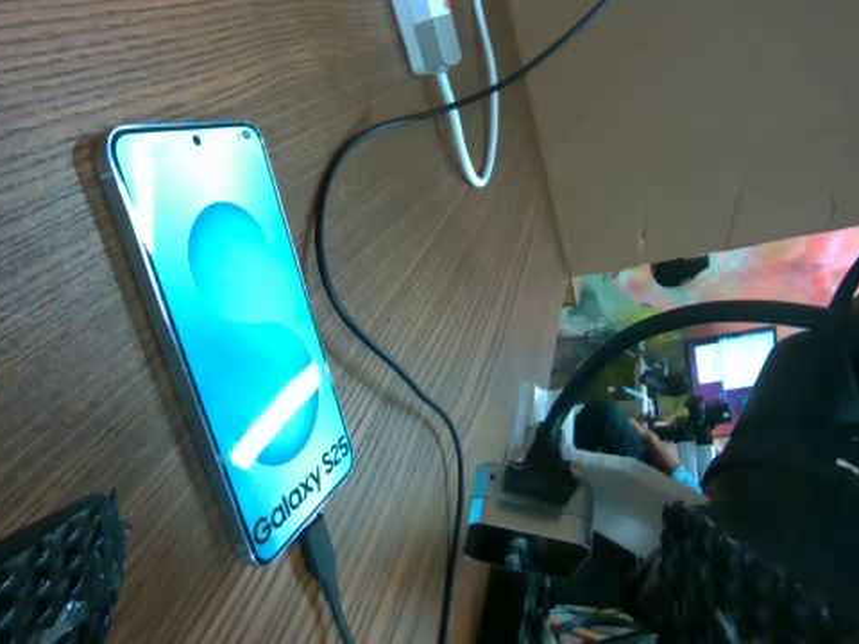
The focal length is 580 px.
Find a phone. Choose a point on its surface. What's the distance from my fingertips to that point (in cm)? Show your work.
Where the fingertips would meet: at (399, 529), depth ≈ 9.5 cm
Phone: at (187, 172), depth ≈ 18.1 cm
Ahead = object depth - fingertip depth = 18.1 - 9.5 = 8.6 cm
Right of the fingertips ≈ -6.7 cm
Down from the fingertips ≈ -8.1 cm
Distance = √(ahead² + right² + down²) = √(8.6² + (-6.7)² + (-8.1)²) = 13.6 cm
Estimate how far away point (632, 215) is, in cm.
81.7
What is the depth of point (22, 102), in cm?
14.4
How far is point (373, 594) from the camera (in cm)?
26.5
